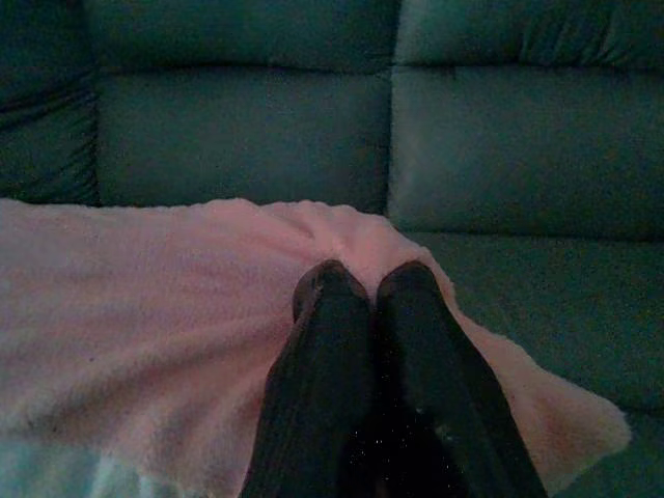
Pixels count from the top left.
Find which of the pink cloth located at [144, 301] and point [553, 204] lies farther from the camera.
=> point [553, 204]
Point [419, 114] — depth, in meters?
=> roughly 0.674 meters
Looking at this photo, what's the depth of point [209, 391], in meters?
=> roughly 0.083 meters
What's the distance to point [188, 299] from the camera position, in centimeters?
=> roughly 10.5 centimeters
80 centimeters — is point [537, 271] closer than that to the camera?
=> yes
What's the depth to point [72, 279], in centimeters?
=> roughly 10.6 centimeters
